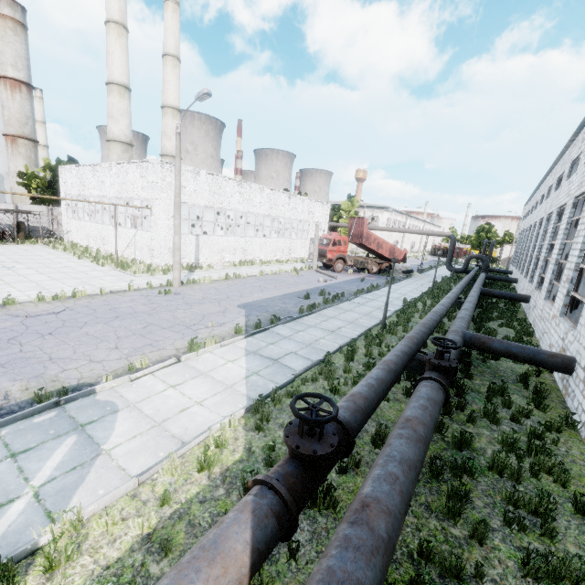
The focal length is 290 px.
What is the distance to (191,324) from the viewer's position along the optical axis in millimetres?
11664

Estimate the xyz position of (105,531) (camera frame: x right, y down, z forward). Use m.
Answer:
(-2.53, 3.23, 3.95)

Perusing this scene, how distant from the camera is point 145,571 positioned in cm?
355

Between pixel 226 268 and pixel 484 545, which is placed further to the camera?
pixel 226 268

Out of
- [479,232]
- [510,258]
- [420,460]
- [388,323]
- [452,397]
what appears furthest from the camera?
[479,232]

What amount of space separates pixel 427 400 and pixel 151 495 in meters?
4.96

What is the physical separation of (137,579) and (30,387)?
18.3 ft

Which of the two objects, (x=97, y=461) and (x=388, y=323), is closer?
(x=97, y=461)

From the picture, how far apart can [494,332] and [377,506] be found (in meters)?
13.8

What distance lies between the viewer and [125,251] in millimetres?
25062

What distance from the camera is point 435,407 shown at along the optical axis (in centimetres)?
550

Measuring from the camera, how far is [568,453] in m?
6.41

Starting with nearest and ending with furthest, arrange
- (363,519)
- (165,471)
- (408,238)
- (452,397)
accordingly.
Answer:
(363,519), (165,471), (452,397), (408,238)

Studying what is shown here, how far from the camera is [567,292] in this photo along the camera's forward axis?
1145 centimetres

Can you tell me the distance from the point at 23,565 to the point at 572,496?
8.48m

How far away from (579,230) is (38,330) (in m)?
20.5

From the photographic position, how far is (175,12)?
37750 millimetres

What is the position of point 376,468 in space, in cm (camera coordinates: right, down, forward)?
(111, 234, 389)

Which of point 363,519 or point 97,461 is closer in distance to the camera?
point 363,519

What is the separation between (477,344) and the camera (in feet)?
32.4

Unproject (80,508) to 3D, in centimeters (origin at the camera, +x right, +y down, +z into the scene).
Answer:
(-287, 293, 396)

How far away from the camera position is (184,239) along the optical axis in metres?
23.7

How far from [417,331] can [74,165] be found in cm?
3441
